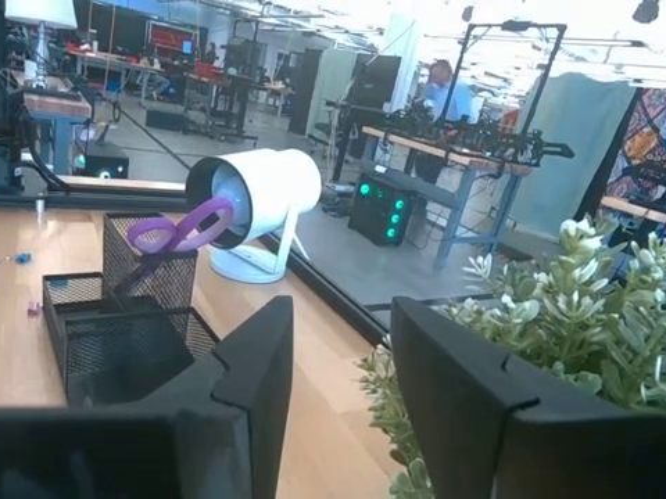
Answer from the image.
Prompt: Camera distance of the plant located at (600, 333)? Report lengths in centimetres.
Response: 16

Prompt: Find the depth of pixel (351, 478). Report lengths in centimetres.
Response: 32

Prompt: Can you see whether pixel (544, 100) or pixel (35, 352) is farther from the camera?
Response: pixel (544, 100)

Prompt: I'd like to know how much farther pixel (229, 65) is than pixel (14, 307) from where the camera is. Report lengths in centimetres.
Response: 388

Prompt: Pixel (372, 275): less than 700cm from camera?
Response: yes

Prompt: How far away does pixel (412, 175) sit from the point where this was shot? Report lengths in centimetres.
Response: 382

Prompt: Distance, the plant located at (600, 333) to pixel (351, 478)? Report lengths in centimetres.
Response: 22

